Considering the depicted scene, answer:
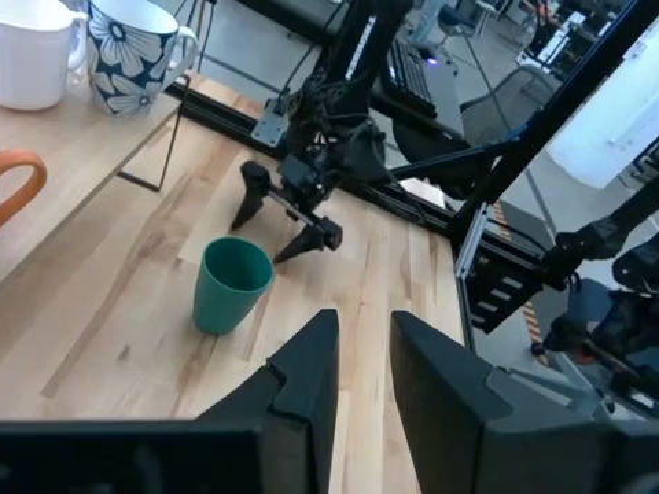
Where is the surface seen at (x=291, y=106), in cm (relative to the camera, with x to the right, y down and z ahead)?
(-6.6, -24.5, 77.7)

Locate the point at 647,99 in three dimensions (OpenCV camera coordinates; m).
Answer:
(2.631, -1.222, 3.684)

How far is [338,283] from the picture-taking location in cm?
67.3

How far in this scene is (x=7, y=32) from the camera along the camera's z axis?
1.207 feet

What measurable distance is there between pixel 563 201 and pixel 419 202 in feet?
11.03

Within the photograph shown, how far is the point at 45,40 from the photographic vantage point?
1.273ft

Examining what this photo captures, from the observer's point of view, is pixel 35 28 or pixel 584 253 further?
pixel 584 253

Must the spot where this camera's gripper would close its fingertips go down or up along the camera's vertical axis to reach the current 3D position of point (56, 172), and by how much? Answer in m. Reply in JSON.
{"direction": "up", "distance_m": 0.087}

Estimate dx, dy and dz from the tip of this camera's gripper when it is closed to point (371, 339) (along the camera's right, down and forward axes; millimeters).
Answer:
(50, 109, 513)

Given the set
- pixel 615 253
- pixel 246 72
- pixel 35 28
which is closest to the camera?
pixel 35 28

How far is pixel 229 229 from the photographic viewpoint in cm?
65.2

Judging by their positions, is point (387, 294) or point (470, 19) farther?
point (470, 19)

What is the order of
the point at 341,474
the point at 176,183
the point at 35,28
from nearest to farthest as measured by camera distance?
the point at 35,28 < the point at 341,474 < the point at 176,183

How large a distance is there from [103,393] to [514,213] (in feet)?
10.36

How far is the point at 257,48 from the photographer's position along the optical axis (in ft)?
10.86

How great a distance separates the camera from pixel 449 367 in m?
0.07

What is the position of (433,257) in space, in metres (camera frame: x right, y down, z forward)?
(0.193, 0.019, 0.834)

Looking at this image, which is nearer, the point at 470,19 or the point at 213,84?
the point at 213,84

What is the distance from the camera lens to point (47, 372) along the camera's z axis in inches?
16.24

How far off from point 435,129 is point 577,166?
3661 mm

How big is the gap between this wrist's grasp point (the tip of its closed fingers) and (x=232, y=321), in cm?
41.1

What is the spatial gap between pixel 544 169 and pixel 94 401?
14.319ft

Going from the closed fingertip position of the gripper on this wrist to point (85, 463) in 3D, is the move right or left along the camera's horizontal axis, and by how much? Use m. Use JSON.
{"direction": "left", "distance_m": 0.029}

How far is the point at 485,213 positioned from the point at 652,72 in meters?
3.86

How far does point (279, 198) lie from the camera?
2.174 feet

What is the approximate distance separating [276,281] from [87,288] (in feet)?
0.77

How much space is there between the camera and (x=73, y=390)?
0.41 m
